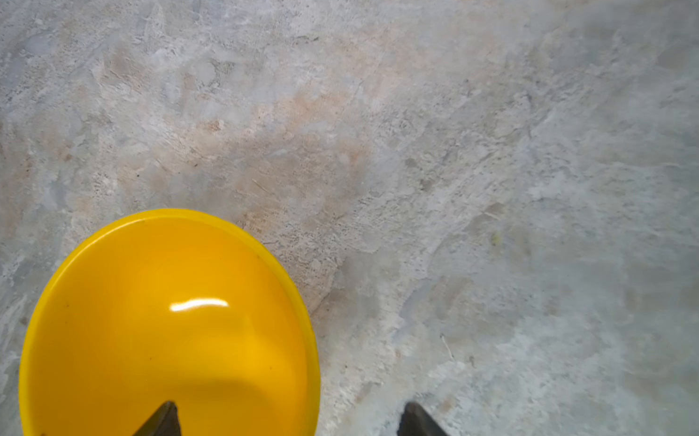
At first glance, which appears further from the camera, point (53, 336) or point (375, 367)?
point (375, 367)

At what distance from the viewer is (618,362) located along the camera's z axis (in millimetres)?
169

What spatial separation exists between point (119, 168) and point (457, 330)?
0.673 feet

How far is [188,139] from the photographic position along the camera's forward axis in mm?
176

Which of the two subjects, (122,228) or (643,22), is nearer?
(122,228)

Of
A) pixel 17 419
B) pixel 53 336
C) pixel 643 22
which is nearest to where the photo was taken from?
pixel 53 336

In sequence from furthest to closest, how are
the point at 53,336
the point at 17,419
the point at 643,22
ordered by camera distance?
1. the point at 643,22
2. the point at 17,419
3. the point at 53,336

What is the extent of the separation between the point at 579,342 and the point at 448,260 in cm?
6.8

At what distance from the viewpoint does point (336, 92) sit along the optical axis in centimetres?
18.7

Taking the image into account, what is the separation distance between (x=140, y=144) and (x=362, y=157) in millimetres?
131

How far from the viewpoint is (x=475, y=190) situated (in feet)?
0.58

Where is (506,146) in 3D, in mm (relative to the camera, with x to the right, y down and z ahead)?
(78, -33, 183)

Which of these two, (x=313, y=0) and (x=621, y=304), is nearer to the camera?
(x=621, y=304)

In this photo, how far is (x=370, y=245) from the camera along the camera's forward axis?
16.9 centimetres

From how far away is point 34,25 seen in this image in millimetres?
183

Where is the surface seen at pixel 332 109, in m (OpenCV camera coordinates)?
(-0.012, -0.057, 0.184)

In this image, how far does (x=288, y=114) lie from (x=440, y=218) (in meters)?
0.10

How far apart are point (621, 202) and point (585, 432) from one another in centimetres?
10.4

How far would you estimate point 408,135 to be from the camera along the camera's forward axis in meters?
0.18

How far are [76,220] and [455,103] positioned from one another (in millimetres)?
225

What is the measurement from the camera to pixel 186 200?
170mm

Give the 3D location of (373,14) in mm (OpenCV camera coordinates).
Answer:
(12, -110, 197)

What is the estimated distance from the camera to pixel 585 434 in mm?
163
